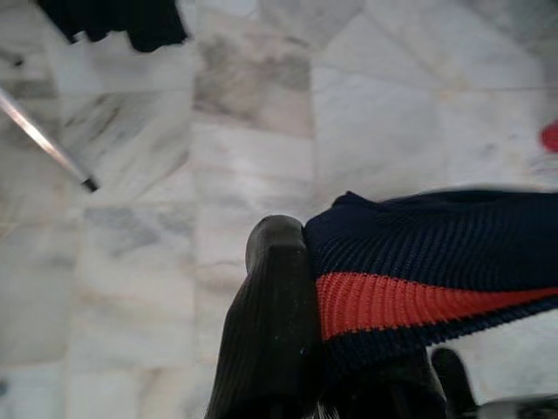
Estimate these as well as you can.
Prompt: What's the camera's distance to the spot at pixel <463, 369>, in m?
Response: Approximately 0.657 metres.

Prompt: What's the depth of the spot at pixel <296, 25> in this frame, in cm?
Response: Approximately 91.9 centimetres.

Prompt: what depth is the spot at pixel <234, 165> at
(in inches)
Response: Approximately 32.4 inches.

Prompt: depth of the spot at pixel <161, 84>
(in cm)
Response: Approximately 86.8 centimetres.

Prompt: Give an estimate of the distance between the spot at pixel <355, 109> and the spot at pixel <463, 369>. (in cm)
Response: Approximately 60.3 centimetres.

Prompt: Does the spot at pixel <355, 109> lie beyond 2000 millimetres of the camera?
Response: No.

